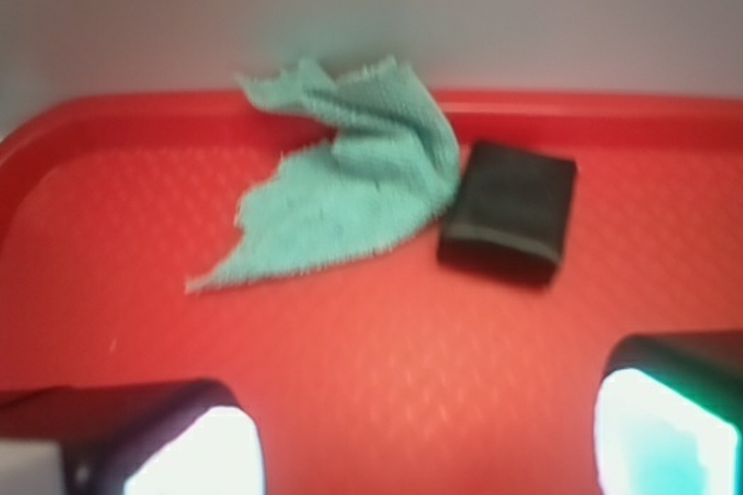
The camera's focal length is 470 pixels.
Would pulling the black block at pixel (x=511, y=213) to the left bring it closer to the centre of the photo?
yes
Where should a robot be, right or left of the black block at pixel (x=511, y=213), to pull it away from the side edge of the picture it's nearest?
left
